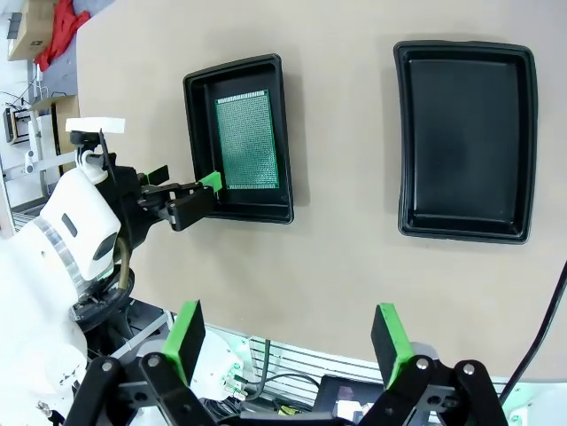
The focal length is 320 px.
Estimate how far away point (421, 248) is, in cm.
33.1
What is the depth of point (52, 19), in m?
1.595
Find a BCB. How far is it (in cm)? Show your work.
Position in the image: (247, 141)
Edges: (241, 94), (252, 189)
Apparent size = √((252 - 241)² + (189 - 94)²) = 96 px
Actual size ≈ 12.2 cm
Depth = focal length · actual size / apparent size = 320 · 12.2 / 96 = 40.7 cm
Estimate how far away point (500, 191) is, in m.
0.271
